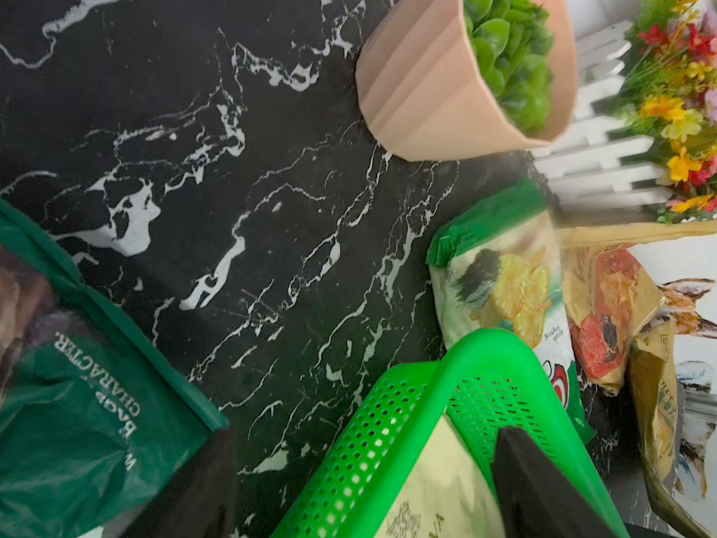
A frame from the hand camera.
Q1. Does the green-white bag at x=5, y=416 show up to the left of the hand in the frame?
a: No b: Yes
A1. b

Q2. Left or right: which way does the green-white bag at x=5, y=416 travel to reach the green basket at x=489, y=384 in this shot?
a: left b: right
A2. b

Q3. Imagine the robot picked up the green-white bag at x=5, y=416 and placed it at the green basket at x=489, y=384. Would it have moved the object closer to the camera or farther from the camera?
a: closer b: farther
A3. b

